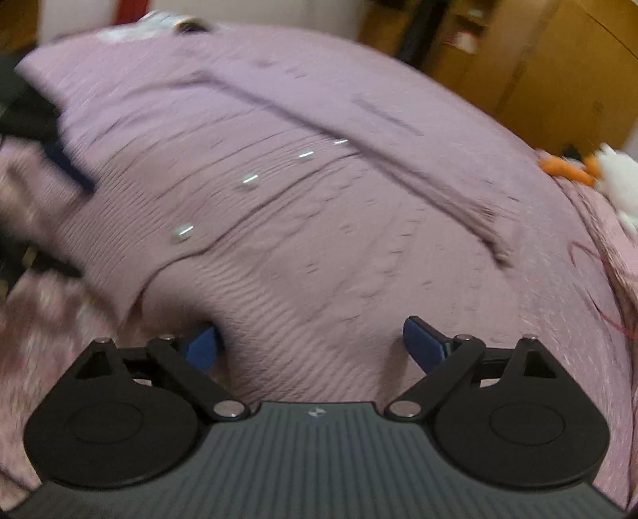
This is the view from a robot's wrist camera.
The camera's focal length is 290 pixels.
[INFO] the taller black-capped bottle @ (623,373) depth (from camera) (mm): No taller black-capped bottle in view.
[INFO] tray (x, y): Not in this picture.
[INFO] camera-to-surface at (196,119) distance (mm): 262
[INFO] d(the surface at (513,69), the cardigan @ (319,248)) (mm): 2862
